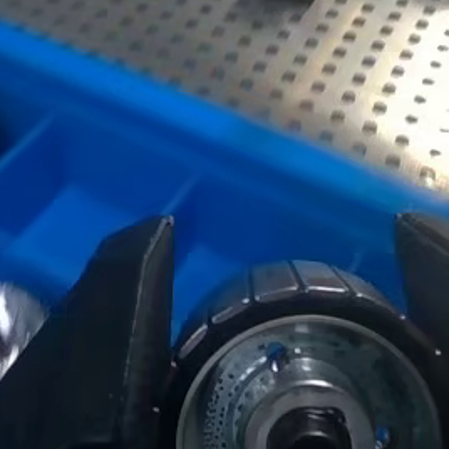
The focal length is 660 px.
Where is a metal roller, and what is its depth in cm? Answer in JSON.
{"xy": [300, 416], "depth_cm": 7.7}
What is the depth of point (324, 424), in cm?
7.6
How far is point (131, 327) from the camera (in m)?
0.073
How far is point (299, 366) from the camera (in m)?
0.081
